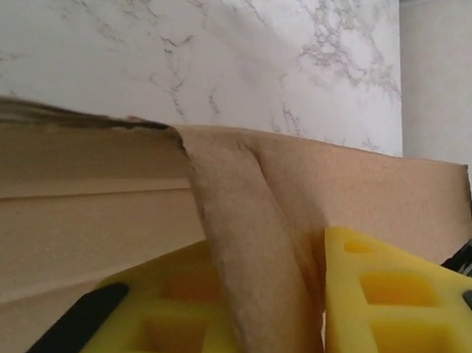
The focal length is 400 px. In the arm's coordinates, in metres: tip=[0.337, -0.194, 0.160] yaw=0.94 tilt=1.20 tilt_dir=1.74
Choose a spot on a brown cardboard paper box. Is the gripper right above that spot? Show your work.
Brown cardboard paper box: pixel (265, 191)
Spot straight below the gripper: (9, 225)
Offset right in the picture: about -0.021 m (measured in the arm's xy plane; from this camera angle, the point appears right of the landing spot)
Offset up in the picture: about 0.012 m
Picture right, in the arm's axes = (cos(yaw), sin(yaw)) = (cos(0.94), sin(0.94)) = (0.590, 0.808)
Picture up, in the arm's axes = (-sin(yaw), cos(yaw)) = (-0.808, 0.590)
Move = offset right * picture right + offset up * picture up = -0.021 * (0.590, 0.808) + 0.012 * (-0.808, 0.590) = (-0.022, -0.010) m
Goal = tip + move = (0.337, -0.194) + (-0.022, -0.010) = (0.315, -0.204) m
Distance to move = sqrt((-0.022)^2 + (-0.010)^2) = 0.024 m
Lined up (within 0.02 m)? 0.024 >= 0.02, so no
